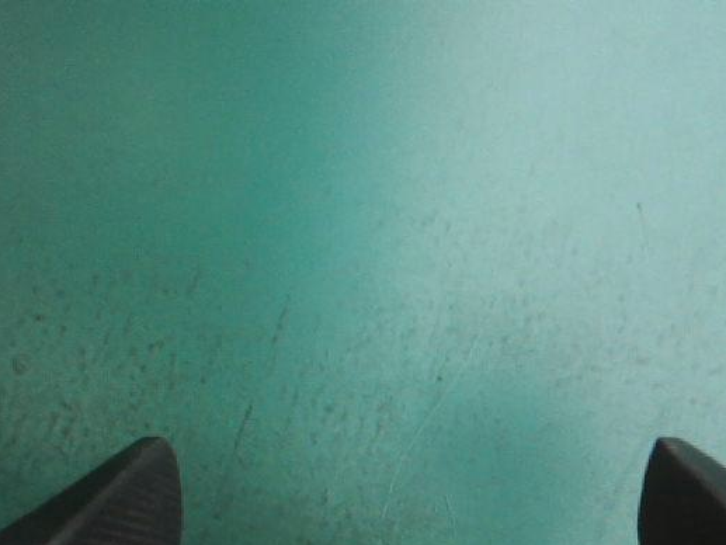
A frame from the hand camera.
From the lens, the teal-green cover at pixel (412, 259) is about 32.2 cm away.
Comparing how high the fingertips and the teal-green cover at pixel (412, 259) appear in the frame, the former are lower.
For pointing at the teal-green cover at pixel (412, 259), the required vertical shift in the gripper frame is down.
